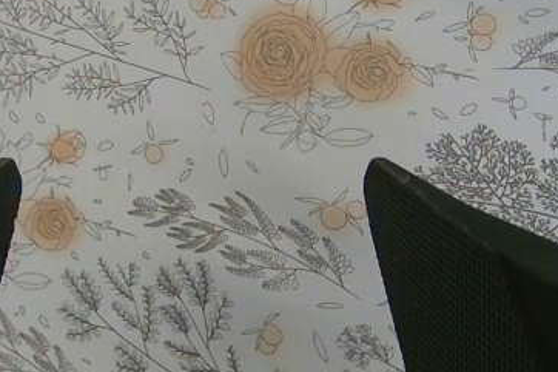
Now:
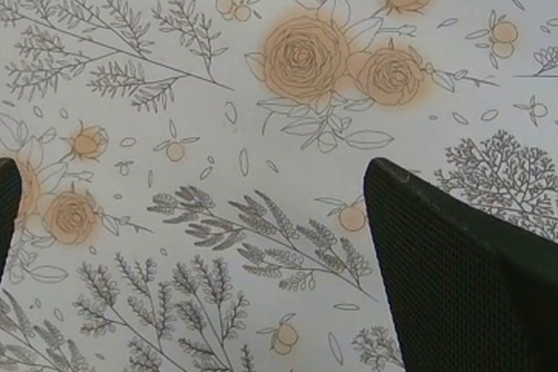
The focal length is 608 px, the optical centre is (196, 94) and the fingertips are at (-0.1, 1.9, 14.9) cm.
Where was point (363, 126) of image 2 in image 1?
[343, 124]
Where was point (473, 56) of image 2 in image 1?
[452, 49]
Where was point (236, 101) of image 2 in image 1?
[213, 101]
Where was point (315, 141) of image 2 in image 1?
[294, 140]
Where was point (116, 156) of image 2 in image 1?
[94, 160]
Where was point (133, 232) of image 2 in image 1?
[114, 236]
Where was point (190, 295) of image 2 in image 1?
[174, 298]
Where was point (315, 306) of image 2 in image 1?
[298, 305]
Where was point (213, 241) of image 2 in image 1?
[195, 243]
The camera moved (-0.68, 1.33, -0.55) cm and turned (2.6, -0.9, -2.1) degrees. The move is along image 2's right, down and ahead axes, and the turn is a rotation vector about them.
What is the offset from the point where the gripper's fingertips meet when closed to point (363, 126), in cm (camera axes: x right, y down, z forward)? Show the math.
Match in image 1: (343, 124)
Lens distortion: small
With the camera's turn undone = (343, 124) rotated by (-2.6, 0.9, 2.1) degrees = (352, 157)
Disparity in y = 157 - 126 = 31 px
Pixels from centre = 157 - 94 = 63 px
Depth = (focal length * move down - pixels from centre * move ahead) / disparity = (608 * 1.33 - 63 * (-0.55)) / 31 = (808.64 - (-34.65)) / 31 = 843.29 / 31 = 27.2 cm
Right of the camera = (x - centre x) * depth / focal length = (363 - 196) * 27.2 / 608 = 7.5 cm
Down from the camera = (y - centre y) * depth / focal length = (126 - 94) * 27.2 / 608 = 1.4 cm
From the fingertips = (right, down, depth) - fingertips = (7.5, 1.4, 27.2) - (-0.1, 1.9, 14.9) = (7.6, -0.5, 12.3) cm
Would closing now pinch that exact spot? no
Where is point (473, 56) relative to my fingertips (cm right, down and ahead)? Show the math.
Match in image 1: (452, 49)
Lens distortion: small
With the camera's turn undone = (452, 49) rotated by (-2.6, 0.9, 2.1) degrees = (464, 86)
Disparity in y = 86 - 56 = 30 px
Pixels from centre = 86 - 94 = -8 px
Depth = (focal length * move down - pixels from centre * move ahead) / disparity = (608 * 1.33 - (-8) * (-0.55)) / 30 = (808.64 - 4.4) / 30 = 804.24 / 30 = 26.8 cm
Right of the camera = (x - centre x) * depth / focal length = (473 - 196) * 26.8 / 608 = 12.2 cm
Down from the camera = (y - centre y) * depth / focal length = (56 - 94) * 26.8 / 608 = -1.7 cm
From the fingertips = (right, down, depth) - fingertips = (12.2, -1.7, 26.8) - (-0.1, 1.9, 14.9) = (12.3, -3.6, 11.9) cm
Would closing now pinch that exact spot? no
